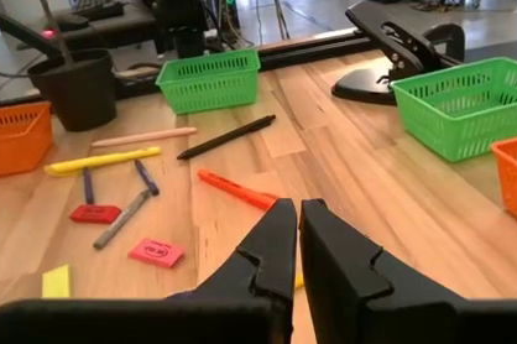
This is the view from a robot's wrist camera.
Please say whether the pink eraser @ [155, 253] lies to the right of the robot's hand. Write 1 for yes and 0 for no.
0

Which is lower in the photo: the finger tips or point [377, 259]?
point [377, 259]

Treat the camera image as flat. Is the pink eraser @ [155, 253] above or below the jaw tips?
below

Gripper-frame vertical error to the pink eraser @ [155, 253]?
down: 147mm

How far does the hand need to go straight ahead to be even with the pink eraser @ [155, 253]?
~187mm

